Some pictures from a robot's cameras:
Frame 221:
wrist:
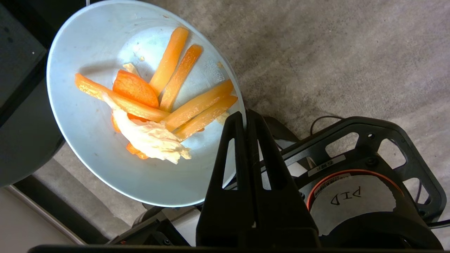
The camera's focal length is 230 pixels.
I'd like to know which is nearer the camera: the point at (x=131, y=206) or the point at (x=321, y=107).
point at (x=321, y=107)
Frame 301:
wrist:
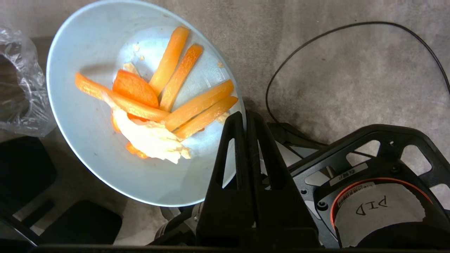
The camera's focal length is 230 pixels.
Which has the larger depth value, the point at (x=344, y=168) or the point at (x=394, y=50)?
point at (x=394, y=50)
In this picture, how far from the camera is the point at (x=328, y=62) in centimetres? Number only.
65.8
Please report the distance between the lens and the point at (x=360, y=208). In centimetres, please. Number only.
19.3
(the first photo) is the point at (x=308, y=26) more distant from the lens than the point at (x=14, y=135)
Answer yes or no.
yes
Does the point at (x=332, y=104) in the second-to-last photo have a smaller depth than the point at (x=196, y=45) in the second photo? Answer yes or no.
no
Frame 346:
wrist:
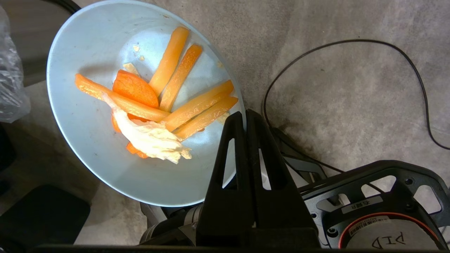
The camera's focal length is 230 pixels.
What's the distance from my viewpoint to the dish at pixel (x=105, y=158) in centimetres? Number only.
15.2
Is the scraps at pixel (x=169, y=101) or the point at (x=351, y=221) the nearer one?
scraps at pixel (x=169, y=101)
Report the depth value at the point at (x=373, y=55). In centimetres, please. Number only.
62.9
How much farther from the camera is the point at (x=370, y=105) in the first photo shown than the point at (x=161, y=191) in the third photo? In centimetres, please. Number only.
55.2
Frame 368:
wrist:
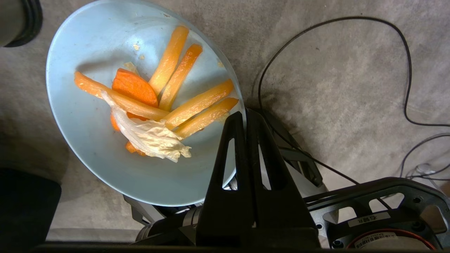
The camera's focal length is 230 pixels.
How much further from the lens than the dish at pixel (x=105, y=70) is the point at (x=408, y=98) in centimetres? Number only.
58.5
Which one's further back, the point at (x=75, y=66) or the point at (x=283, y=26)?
point at (x=283, y=26)
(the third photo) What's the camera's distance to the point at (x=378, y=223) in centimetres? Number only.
21.6
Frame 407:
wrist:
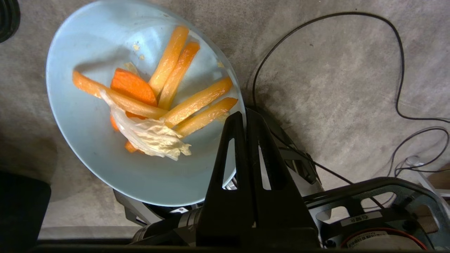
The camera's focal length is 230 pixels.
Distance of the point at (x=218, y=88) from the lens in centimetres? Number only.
13.9
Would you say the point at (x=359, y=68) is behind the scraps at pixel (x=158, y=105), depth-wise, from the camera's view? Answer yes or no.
yes
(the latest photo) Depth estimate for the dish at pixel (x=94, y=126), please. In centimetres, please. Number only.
15.1
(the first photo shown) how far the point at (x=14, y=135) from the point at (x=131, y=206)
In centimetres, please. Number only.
76.8
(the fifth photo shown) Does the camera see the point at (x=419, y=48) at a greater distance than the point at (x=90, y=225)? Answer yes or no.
no
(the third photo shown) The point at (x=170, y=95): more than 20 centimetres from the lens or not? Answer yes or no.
no
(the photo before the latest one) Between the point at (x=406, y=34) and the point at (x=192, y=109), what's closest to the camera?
point at (x=192, y=109)
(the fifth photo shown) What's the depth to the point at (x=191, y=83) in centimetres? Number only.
15.3
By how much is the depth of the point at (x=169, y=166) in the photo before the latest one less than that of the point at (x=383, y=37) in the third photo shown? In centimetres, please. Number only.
43.5
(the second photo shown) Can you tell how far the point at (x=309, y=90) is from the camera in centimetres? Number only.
70.1
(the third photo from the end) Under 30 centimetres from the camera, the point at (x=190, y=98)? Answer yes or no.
yes
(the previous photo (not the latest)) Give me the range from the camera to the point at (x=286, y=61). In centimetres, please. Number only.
62.1
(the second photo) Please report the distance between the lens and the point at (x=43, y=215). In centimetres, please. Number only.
113.4
